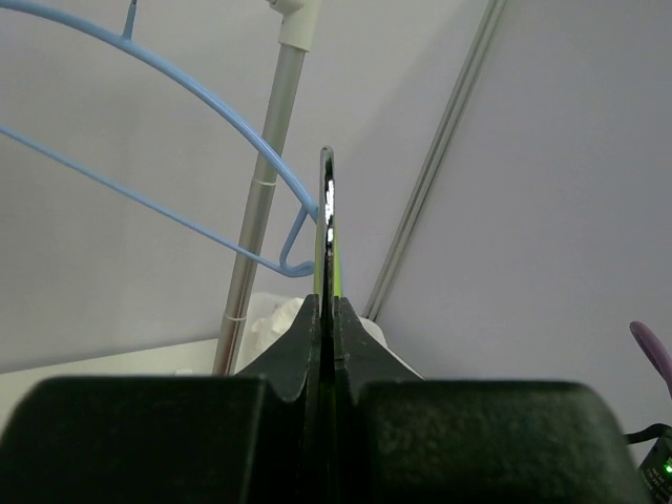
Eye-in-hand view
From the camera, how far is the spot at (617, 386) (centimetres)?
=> About 70.3 cm.
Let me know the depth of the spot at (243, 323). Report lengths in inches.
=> About 16.5 in.
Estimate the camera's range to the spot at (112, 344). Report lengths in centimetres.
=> About 65.7 cm.
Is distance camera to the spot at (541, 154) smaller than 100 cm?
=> Yes.
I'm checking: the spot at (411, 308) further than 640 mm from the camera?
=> Yes.
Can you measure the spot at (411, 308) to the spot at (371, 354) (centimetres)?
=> About 94.9 cm.
